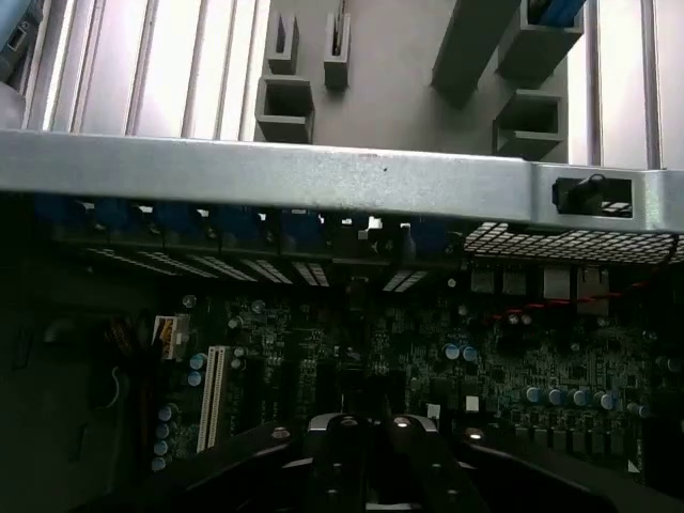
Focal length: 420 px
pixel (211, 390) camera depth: 23.1 centimeters
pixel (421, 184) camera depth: 10.4 centimeters
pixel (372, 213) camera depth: 10.5 centimeters
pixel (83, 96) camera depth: 30.1 centimeters
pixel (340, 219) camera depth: 14.3 centimeters
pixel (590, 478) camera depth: 8.2 centimeters
